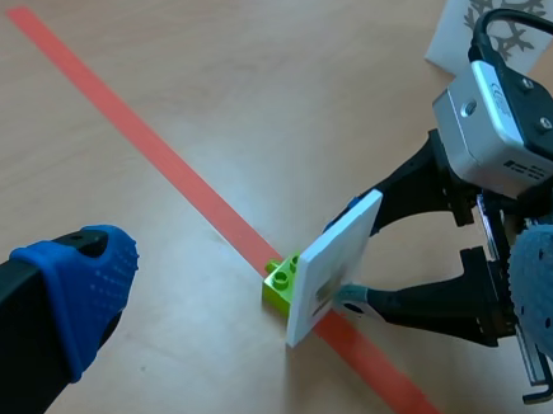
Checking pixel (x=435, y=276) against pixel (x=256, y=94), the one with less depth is pixel (x=435, y=276).
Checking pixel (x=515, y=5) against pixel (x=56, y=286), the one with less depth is pixel (x=56, y=286).
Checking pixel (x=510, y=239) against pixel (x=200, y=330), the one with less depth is pixel (x=510, y=239).
